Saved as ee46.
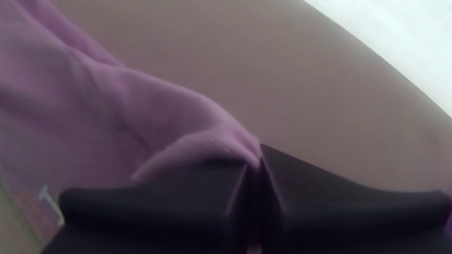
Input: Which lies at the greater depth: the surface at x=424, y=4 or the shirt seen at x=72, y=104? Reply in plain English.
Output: Probably the surface at x=424, y=4.
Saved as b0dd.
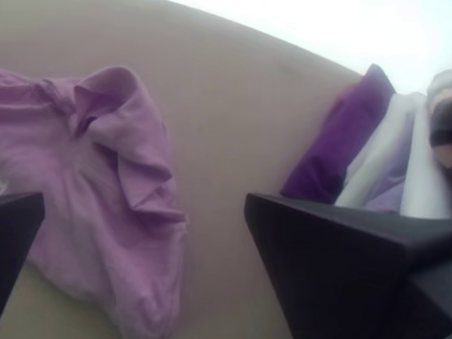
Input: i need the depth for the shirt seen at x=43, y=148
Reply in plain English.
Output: It's roughly 0.249 m from the lens.
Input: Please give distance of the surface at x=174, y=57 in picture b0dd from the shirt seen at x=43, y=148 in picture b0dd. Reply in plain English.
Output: Estimated: 0.163 m.
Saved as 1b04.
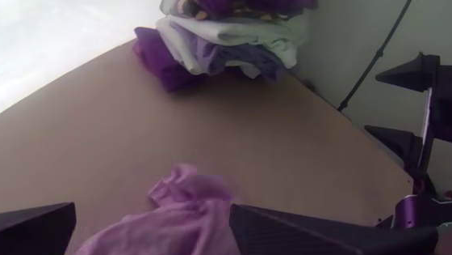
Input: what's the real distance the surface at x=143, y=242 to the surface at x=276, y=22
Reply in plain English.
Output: Close to 0.446 m.
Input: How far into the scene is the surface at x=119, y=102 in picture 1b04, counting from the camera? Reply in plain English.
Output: It's roughly 0.459 m from the lens.
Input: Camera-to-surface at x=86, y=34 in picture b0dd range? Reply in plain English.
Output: Roughly 0.308 m from the viewpoint.
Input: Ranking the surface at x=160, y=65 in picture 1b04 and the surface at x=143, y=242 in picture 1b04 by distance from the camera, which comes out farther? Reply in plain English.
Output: The surface at x=160, y=65 in picture 1b04 is the farther one.
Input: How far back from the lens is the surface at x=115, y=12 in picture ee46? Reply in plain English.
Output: Around 0.223 m.
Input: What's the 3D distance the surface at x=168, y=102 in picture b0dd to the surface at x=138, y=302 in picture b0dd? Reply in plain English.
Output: Around 0.184 m.
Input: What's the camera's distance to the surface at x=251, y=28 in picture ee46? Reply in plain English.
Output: It's roughly 0.228 m from the lens.
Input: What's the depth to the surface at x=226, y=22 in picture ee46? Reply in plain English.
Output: I'd say 0.228 m.
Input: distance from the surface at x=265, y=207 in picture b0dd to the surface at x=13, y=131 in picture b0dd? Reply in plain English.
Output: ~0.253 m
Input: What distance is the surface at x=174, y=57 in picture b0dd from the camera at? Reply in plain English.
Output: Close to 0.321 m.
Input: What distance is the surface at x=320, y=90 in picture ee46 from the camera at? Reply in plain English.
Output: Maybe 0.219 m.
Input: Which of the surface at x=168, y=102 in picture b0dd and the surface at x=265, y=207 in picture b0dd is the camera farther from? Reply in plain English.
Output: I'd go with the surface at x=168, y=102 in picture b0dd.
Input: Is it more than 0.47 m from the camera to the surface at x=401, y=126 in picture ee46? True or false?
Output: False
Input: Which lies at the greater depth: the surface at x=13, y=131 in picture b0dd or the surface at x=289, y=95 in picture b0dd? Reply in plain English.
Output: It would be the surface at x=289, y=95 in picture b0dd.
